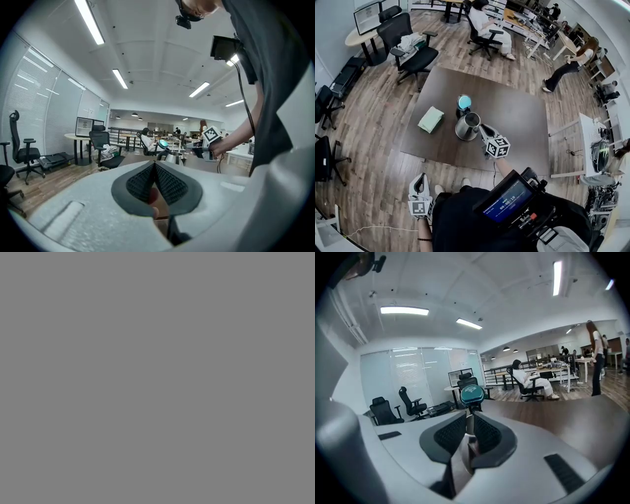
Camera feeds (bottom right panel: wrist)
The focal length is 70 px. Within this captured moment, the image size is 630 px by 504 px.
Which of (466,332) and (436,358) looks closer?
(436,358)

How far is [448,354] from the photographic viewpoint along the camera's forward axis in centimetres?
309.7

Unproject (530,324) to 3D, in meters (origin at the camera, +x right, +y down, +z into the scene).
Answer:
(2.581, -2.268, 2.311)

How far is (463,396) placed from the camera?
245mm

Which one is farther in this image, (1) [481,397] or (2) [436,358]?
(2) [436,358]

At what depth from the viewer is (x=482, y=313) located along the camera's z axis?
2.890 metres

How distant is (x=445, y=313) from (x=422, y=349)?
5.657ft

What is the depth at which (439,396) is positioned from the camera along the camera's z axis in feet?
8.696

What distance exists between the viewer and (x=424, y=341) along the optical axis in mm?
2422

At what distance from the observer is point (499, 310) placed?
9.067 feet

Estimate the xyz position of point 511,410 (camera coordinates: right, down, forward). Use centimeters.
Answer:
(30.0, 25.7, 49.3)

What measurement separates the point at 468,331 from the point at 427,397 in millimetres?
4059

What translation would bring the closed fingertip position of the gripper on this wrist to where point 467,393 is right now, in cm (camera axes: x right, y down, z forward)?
(-0.5, 0.7, 14.7)

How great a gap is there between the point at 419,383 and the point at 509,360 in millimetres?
5555

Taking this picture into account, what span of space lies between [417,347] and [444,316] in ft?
5.506

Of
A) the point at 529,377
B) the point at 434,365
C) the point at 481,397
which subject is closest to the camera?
the point at 481,397

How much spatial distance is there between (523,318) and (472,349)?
10.113 ft

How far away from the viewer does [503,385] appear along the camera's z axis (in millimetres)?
3779

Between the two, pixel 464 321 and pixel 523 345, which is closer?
pixel 464 321

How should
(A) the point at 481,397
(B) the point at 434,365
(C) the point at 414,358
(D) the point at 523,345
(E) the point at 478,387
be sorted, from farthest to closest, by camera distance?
(D) the point at 523,345 → (B) the point at 434,365 → (C) the point at 414,358 → (E) the point at 478,387 → (A) the point at 481,397

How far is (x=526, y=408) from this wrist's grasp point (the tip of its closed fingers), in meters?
0.563

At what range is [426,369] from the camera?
244.1cm

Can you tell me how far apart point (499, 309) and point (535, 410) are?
416.7 centimetres

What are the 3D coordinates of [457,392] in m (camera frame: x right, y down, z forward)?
(-0.588, 0.690, 3.074)

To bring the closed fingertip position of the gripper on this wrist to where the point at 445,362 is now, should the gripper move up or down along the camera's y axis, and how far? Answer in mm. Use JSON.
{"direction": "up", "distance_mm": 609}

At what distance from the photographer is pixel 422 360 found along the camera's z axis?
92.56 inches

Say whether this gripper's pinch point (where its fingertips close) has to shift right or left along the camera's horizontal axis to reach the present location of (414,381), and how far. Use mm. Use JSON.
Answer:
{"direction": "left", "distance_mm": 1873}
